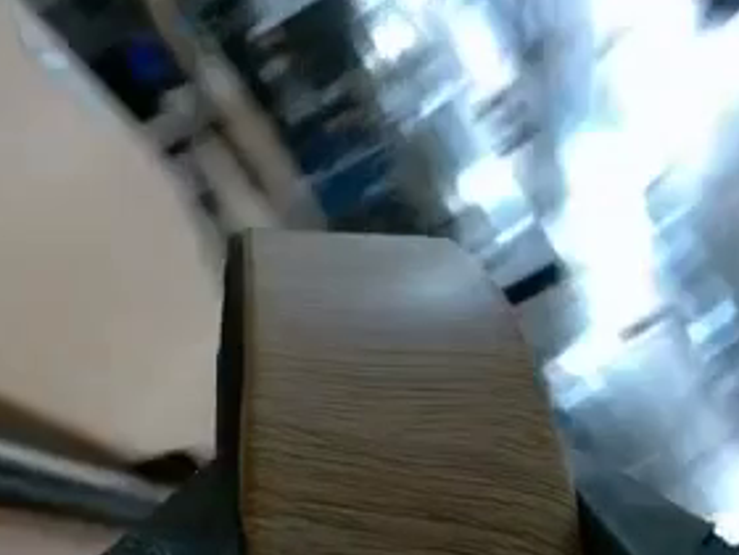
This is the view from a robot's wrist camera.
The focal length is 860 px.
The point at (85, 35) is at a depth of 3.00 m.
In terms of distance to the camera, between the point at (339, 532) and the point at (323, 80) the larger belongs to the point at (323, 80).
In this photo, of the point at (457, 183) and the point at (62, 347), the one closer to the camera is the point at (62, 347).
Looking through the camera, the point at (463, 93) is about 4.65 m away.
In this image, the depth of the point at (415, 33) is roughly 4.58 m.
